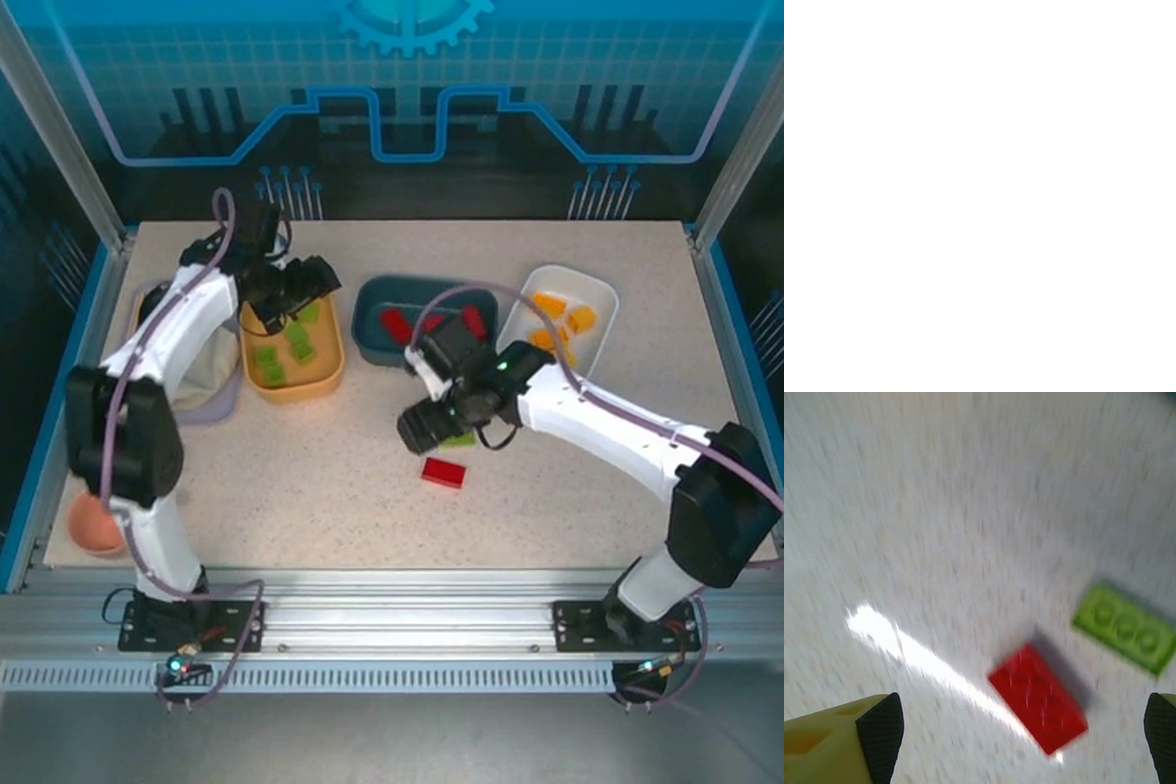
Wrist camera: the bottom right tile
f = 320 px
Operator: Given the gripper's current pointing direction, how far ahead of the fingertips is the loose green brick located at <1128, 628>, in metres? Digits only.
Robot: 0.099
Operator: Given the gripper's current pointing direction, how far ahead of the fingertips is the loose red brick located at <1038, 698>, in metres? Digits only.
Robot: 0.077
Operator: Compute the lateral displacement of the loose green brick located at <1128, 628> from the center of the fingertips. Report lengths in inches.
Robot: right by 2.6
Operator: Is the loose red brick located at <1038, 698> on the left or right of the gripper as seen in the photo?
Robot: right
